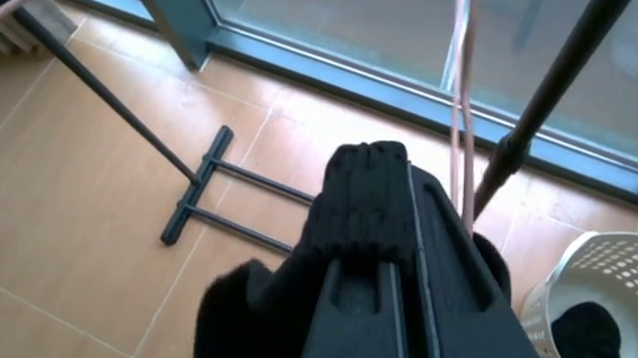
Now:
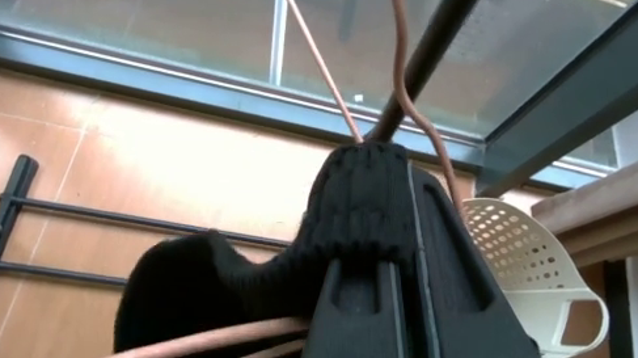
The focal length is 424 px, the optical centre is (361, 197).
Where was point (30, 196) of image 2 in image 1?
[224, 159]
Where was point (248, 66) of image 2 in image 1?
[419, 69]
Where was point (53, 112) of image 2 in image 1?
[251, 93]
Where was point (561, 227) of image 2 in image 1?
out of view
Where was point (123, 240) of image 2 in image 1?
[284, 209]
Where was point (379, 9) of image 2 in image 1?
[559, 18]
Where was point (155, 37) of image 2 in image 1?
[340, 36]
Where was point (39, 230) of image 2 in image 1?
[225, 187]
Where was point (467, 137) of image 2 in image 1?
out of view
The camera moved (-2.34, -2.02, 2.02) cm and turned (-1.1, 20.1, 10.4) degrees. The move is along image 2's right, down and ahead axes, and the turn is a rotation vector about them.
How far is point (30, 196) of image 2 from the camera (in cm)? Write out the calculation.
Same point in image 1: (224, 159)
Lens distortion: small
Without the rotation = (224, 159) rotated by (1.1, -20.1, -10.4) degrees = (23, 188)
Parallax in y = 188 - 196 = -8 px, too small to triangulate
Depth ≈ 105.4 cm
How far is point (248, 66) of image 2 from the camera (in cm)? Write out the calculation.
Same point in image 1: (419, 69)
Lens distortion: small
Without the rotation = (419, 69) rotated by (1.1, -20.1, -10.4) degrees = (243, 62)
Parallax in x = 243 - 248 = -5 px, too small to triangulate
Depth ≈ 119.6 cm
